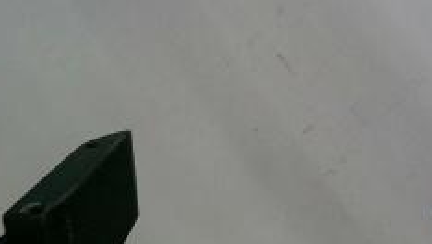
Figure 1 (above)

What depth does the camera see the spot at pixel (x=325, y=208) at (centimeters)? 22.1 cm.
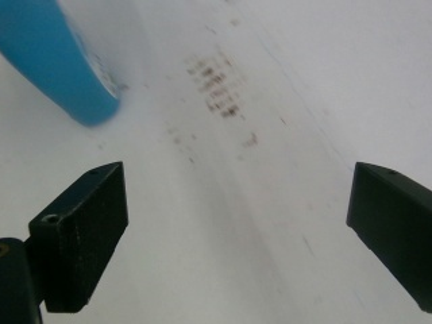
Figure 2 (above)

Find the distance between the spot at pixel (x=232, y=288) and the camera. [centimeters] 22.7 cm.
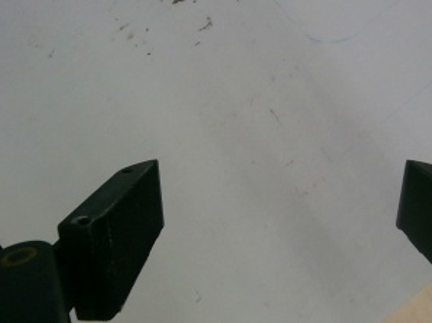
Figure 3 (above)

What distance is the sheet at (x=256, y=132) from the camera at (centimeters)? 25.3 cm.
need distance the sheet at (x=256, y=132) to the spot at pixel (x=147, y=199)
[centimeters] 17.1 cm.
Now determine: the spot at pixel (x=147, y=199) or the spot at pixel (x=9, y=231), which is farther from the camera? The spot at pixel (x=9, y=231).
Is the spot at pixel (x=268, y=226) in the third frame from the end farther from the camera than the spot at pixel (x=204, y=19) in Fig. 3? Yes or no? No.
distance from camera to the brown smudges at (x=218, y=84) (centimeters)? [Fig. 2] 27.1 cm.
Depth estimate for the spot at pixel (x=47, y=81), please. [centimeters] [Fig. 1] 24.4 cm.
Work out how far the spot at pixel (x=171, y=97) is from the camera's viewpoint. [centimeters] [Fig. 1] 23.6 cm.
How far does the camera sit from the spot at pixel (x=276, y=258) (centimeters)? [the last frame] 24.3 cm.
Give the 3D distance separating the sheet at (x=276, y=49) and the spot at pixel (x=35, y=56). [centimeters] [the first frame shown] 14.1 cm.
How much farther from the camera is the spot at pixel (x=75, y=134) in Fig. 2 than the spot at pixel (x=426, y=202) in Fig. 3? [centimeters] 18.1 cm.
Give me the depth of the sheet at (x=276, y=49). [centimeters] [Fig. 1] 23.1 cm.
